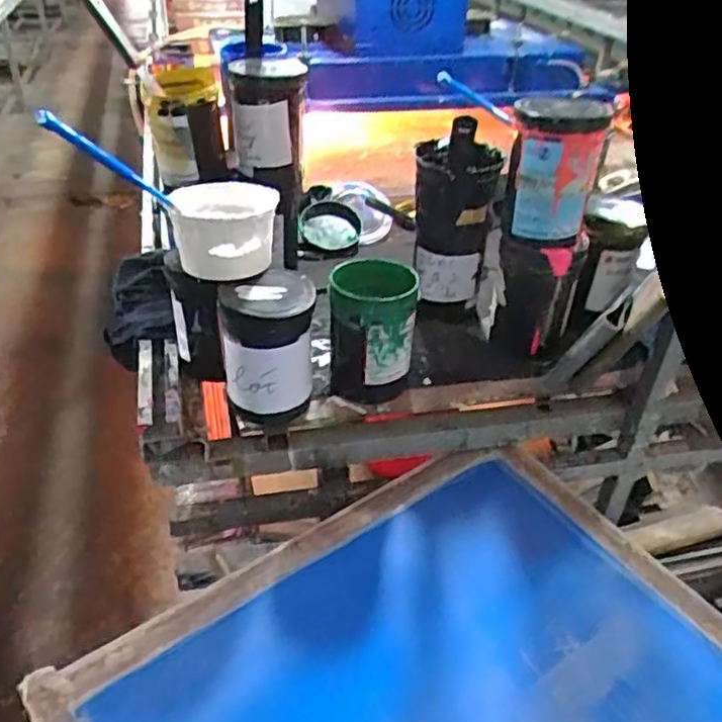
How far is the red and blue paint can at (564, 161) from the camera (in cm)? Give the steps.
Endpoints: (557, 96), (557, 243)
Physical size: about 18.2 cm
Size in pixels = 243 - 96 = 147 px
Focal length: about 700 px
Distance from the camera = focal length * physical size / size in pixels = 700 * 18.2 / 147 = 86.7 cm
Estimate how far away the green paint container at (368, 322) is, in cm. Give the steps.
Endpoints: (373, 258), (373, 404)
Physical size: about 18.3 cm
Size in pixels = 404 - 258 = 146 px
Distance from the camera = focal length * physical size / size in pixels = 700 * 18.3 / 146 = 87.7 cm
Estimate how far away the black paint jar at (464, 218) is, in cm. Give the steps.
Endpoints: (461, 115), (453, 320)
Physical size: about 28.4 cm
Size in pixels = sqrt((461 - 453)^2 + (320 - 115)^2) = 205 px
Distance from the camera = focal length * physical size / size in pixels = 700 * 28.4 / 205 = 97.0 cm
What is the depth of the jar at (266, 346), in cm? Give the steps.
Endpoints: (270, 268), (270, 425)
Physical size: about 19.0 cm
Size in pixels = 425 - 268 = 157 px
Distance from the camera = focal length * physical size / size in pixels = 700 * 19.0 / 157 = 84.7 cm
